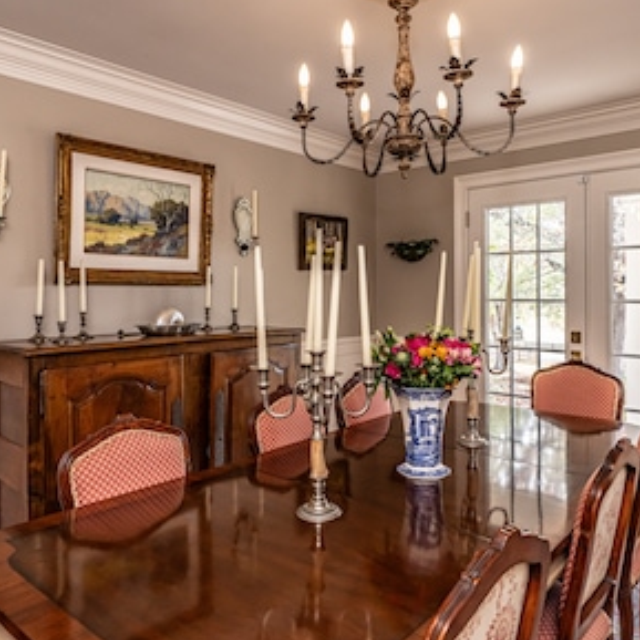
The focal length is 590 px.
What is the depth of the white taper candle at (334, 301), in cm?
142.3
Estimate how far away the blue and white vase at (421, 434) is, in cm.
185.0
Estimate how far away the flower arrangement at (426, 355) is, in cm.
182.0
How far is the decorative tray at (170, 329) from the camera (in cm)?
286.4
